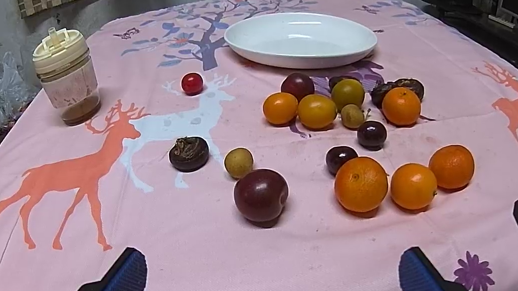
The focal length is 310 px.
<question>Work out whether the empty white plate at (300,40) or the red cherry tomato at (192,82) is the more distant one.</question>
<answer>The empty white plate.</answer>
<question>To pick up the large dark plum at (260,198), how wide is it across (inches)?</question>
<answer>~1.6 inches.</answer>
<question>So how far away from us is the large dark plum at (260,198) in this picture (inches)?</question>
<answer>~8.7 inches.</answer>
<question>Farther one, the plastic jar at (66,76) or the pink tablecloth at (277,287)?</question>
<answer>The plastic jar.</answer>
